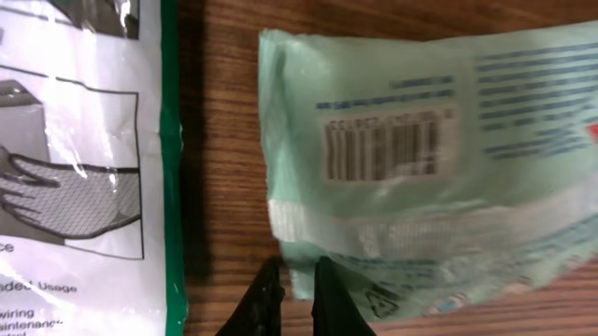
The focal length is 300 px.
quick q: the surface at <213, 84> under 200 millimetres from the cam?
yes

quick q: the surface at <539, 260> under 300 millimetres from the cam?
yes

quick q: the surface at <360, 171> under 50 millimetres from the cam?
no

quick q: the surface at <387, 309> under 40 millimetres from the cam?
no

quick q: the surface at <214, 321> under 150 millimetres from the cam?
yes

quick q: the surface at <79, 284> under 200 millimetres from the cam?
yes

